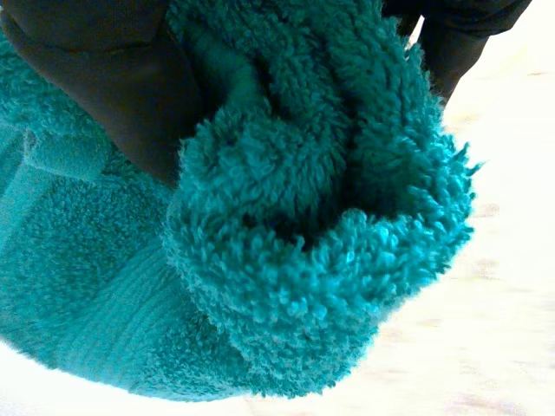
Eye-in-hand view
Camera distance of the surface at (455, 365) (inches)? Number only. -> 17.1
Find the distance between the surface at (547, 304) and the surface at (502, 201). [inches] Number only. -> 5.7
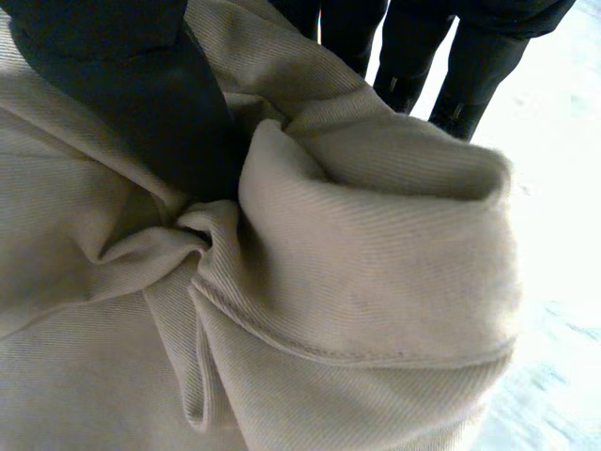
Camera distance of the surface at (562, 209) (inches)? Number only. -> 23.8
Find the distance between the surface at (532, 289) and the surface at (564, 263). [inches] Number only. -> 3.1
